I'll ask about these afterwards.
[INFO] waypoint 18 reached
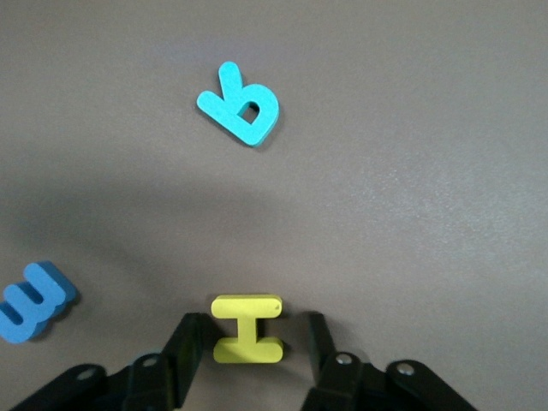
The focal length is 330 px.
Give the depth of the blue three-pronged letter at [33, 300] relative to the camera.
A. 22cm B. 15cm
B. 15cm
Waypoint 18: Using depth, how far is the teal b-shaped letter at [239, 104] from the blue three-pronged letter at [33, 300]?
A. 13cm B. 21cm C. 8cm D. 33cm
A. 13cm
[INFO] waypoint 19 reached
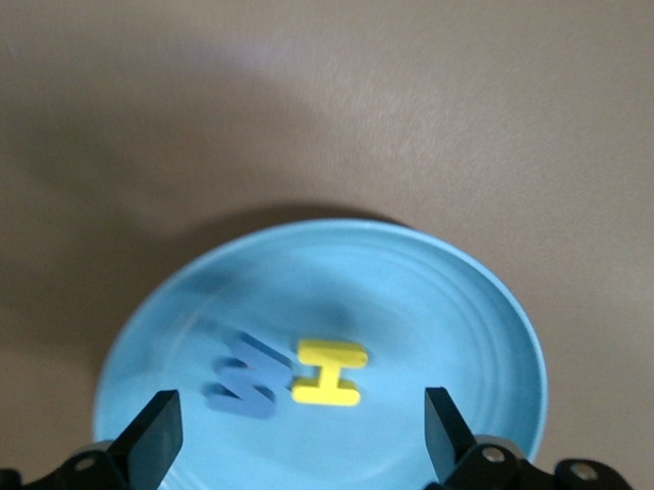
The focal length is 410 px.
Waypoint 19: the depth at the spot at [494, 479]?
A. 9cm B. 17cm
A. 9cm
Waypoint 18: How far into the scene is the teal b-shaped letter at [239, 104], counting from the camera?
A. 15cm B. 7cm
A. 15cm
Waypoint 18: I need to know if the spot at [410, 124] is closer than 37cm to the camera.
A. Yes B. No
A. Yes
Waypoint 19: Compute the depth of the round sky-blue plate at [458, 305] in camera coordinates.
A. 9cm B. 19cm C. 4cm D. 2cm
B. 19cm
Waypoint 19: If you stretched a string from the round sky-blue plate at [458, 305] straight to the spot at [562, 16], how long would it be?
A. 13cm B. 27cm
A. 13cm
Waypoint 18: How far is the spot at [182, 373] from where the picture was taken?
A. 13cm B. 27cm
A. 13cm
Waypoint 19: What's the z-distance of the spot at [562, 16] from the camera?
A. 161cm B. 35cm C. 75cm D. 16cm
D. 16cm
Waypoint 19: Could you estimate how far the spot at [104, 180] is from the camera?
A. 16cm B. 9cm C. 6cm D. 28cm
A. 16cm
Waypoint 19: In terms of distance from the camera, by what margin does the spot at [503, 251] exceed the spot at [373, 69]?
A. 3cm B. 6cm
A. 3cm
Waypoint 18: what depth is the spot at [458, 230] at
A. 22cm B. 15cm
B. 15cm
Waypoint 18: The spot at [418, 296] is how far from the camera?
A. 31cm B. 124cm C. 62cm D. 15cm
D. 15cm
